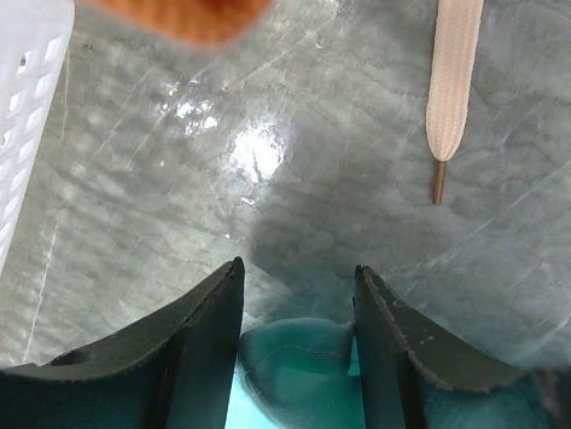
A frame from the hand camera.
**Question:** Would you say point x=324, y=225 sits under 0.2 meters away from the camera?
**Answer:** yes

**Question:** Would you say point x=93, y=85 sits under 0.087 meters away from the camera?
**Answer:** no

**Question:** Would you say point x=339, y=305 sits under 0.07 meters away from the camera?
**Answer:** no

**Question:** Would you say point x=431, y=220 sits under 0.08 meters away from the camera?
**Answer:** no

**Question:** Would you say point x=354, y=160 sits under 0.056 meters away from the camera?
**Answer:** no

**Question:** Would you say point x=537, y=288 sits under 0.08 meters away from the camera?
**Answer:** no

